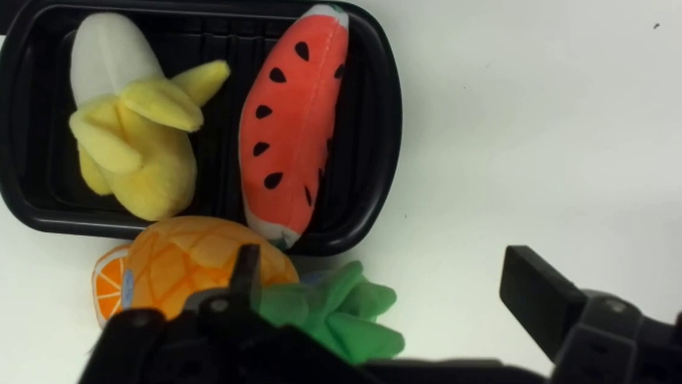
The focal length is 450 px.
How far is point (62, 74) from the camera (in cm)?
30.4
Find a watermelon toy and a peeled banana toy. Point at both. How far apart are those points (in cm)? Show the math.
Watermelon toy: at (286, 125), depth ≈ 24.7 cm
Peeled banana toy: at (134, 119), depth ≈ 25.3 cm
Difference across the image ≈ 8.6 cm
Depth difference = 25.3 - 24.7 = 0.6 cm
Total distance = sqrt(difference across the image^2 + depth difference^2) = sqrt(8.6^2 + 0.6^2) = 8.6 cm
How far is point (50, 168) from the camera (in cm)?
30.5
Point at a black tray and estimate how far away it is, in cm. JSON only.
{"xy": [200, 27], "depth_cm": 29.3}
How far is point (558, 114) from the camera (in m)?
0.29
